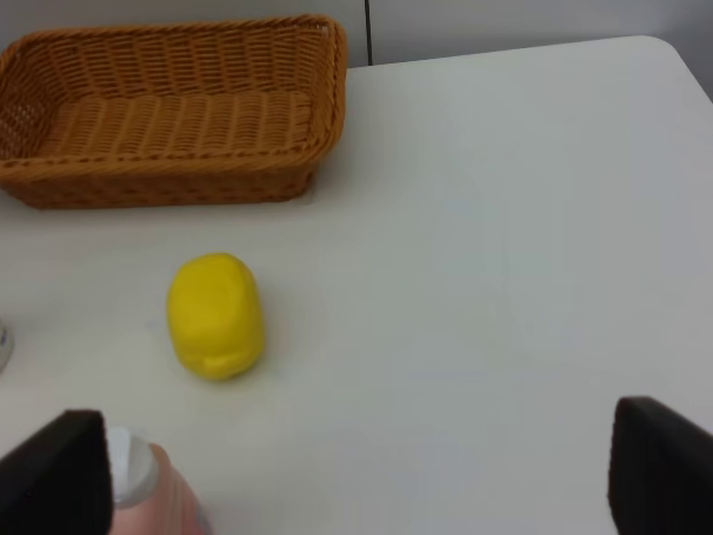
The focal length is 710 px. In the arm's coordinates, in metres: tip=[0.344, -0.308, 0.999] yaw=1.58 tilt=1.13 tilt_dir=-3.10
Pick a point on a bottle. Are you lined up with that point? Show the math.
Bottle: at (148, 502)
Spot straight below the gripper: below the picture
Error right in the picture ≈ -0.087 m
Error up in the picture ≈ 0.068 m
Picture right, in the arm's axes = (cos(yaw), sin(yaw)) = (cos(1.58), sin(1.58)) = (-0.009, 1.000)
Picture up, in the arm's axes = (-sin(yaw), cos(yaw)) = (-1.000, -0.009)
Move = error right · picture right + error up · picture up = -0.087 · (-0.009, 1.000) + 0.068 · (-1.000, -0.009) = (-0.067, -0.088) m
New position = tip + move = (0.344, -0.308) + (-0.067, -0.088) = (0.277, -0.396) m
Distance to move = √((-0.067)² + (-0.088)²) = 0.111 m
Lined up (within 0.02 m)? 0.111 ≥ 0.02, so no
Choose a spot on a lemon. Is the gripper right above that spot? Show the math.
Lemon: at (215, 315)
Spot straight below the gripper: below the picture
Error right in the picture ≈ -0.077 m
Error up in the picture ≈ 0.192 m
Picture right, in the arm's axes = (cos(yaw), sin(yaw)) = (cos(1.58), sin(1.58)) = (-0.009, 1.000)
Picture up, in the arm's axes = (-sin(yaw), cos(yaw)) = (-1.000, -0.009)
Move = error right · picture right + error up · picture up = -0.077 · (-0.009, 1.000) + 0.192 · (-1.000, -0.009) = (-0.191, -0.079) m
New position = tip + move = (0.344, -0.308) + (-0.191, -0.079) = (0.153, -0.387) m
Distance to move = √((-0.191)² + (-0.079)²) = 0.207 m
Lined up (within 0.02 m)? 0.207 ≥ 0.02, so no
